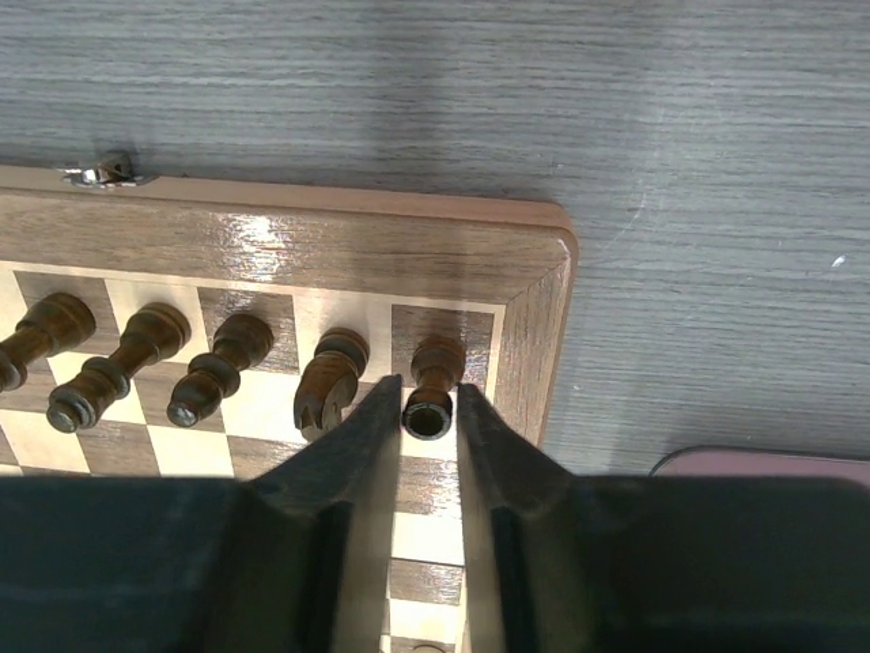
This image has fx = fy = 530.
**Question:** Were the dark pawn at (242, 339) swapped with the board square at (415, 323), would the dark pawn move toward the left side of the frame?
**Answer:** no

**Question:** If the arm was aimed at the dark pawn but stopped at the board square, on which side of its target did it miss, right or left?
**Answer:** right

